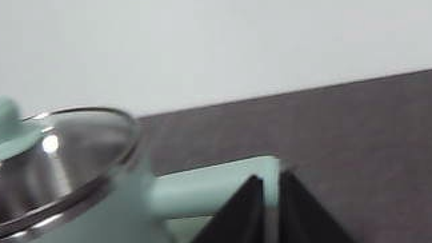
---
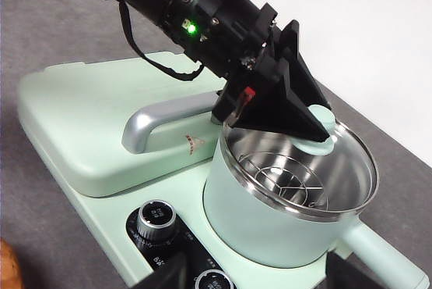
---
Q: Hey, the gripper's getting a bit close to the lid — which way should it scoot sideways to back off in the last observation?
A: Left
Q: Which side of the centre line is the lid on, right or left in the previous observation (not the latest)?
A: Left
